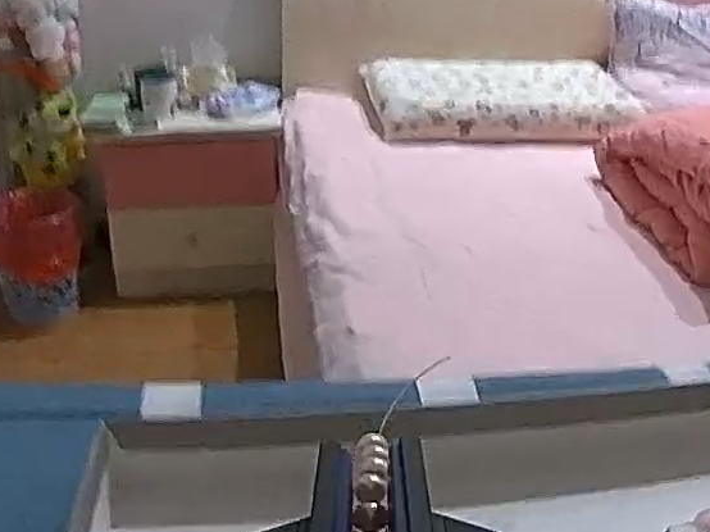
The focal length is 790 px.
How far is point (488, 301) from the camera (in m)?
1.127
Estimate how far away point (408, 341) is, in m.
1.025
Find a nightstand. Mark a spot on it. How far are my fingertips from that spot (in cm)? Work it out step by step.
Where the fingertips would meet: at (367, 472), depth ≈ 13.1 cm
Nightstand: at (190, 194), depth ≈ 191.0 cm
Ahead = object depth - fingertip depth = 191.0 - 13.1 = 177.9 cm
Right of the fingertips ≈ -43.9 cm
Down from the fingertips ≈ -21.1 cm
Straight-line distance = sqrt(ahead^2 + right^2 + down^2) = sqrt(177.9^2 + (-43.9)^2 + (-21.1)^2) = 184.4 cm
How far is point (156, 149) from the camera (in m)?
1.857
